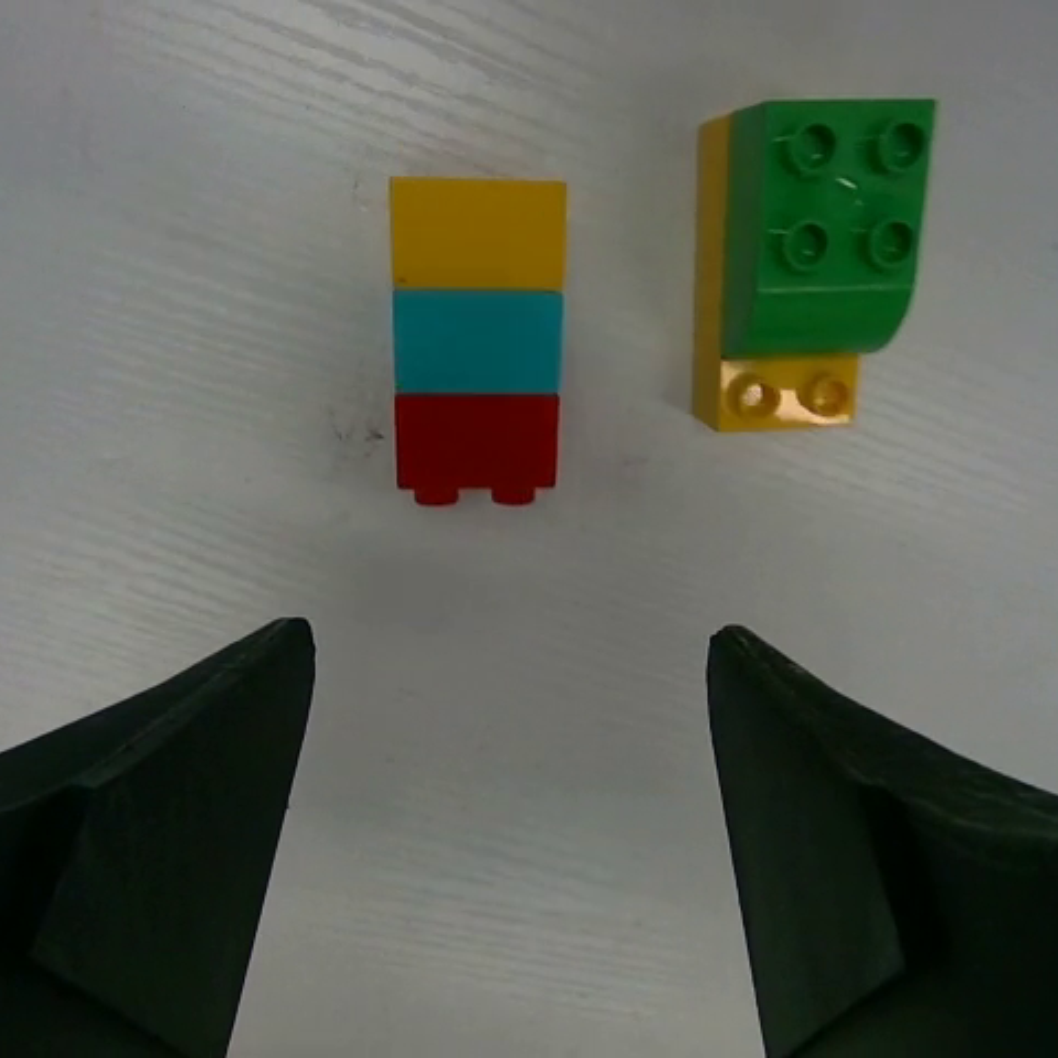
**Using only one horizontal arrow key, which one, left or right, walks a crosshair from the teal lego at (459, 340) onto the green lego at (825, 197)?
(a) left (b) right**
b

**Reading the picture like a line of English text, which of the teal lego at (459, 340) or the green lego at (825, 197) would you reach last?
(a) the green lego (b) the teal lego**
a

